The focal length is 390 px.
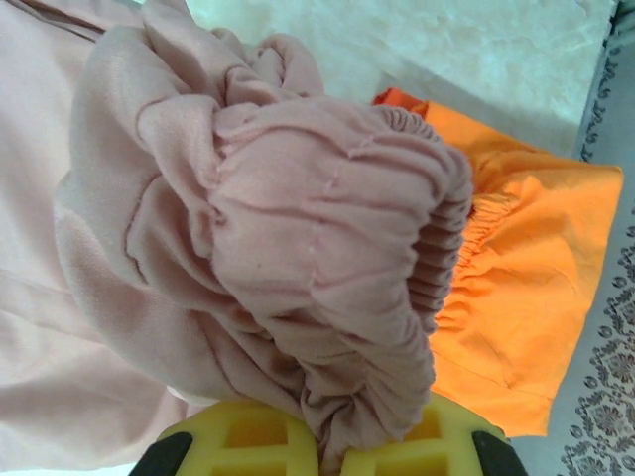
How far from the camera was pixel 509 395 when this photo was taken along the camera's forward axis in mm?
362

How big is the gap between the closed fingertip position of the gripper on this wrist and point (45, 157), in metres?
0.28

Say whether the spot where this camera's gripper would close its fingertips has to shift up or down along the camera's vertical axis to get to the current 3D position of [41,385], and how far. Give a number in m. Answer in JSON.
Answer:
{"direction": "down", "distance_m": 0.070}

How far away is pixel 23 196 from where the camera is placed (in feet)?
0.88

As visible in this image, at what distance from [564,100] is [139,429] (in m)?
0.54

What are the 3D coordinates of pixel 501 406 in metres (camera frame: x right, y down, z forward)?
(0.173, 0.154, 0.365)

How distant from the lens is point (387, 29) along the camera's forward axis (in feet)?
1.15

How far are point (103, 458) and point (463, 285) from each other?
0.32 m

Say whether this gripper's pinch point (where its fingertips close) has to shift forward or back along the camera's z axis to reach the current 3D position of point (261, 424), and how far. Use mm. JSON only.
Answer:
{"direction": "back", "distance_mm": 22}

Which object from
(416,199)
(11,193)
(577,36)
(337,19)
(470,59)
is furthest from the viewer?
(577,36)

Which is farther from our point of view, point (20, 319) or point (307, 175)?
point (20, 319)

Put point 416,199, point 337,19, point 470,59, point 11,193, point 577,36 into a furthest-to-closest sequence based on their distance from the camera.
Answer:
point 577,36 → point 470,59 → point 337,19 → point 11,193 → point 416,199

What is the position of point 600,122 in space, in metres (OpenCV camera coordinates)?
(0.363, -0.154, 0.495)

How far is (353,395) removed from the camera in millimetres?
71

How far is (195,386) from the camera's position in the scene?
8.0cm

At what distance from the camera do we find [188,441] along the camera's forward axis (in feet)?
0.20

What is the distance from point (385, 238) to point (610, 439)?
1.657 feet

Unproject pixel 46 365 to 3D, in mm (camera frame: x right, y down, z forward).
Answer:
(-200, 91, 284)

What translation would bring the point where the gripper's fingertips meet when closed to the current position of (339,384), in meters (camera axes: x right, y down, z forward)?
(0.003, -0.010, -0.024)

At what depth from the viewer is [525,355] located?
0.37 meters

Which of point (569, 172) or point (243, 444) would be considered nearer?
point (243, 444)

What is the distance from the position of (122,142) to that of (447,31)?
0.39 meters

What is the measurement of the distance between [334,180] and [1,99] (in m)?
0.30

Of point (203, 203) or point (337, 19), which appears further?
point (337, 19)

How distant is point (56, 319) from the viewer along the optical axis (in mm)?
283

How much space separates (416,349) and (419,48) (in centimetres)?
36.9

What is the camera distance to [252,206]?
0.06m
